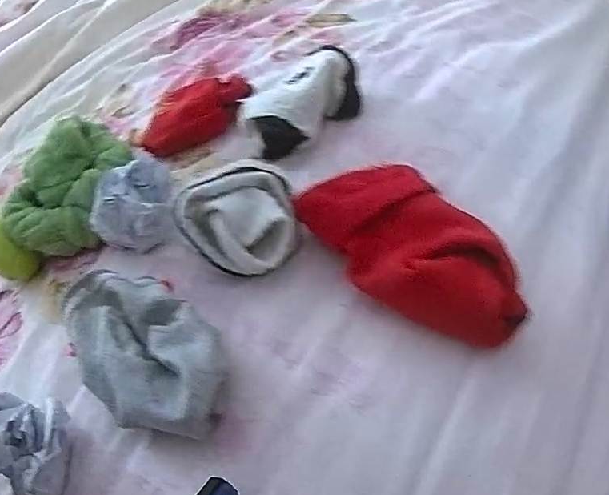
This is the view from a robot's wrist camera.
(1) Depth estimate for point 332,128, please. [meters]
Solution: Roughly 0.365 meters.
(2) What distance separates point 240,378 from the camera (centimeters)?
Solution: It's about 23.2 centimeters away.
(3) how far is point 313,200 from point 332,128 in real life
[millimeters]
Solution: Approximately 120 millimeters.
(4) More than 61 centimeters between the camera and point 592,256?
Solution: no
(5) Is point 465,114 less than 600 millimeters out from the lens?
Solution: yes
